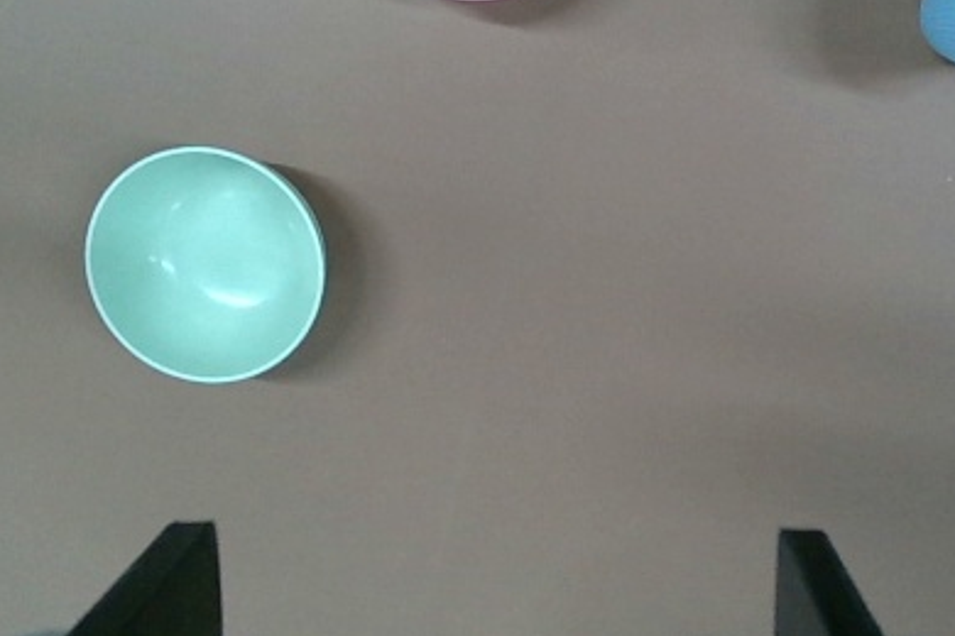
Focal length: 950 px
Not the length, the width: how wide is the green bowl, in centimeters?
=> The green bowl: about 13.3 cm.
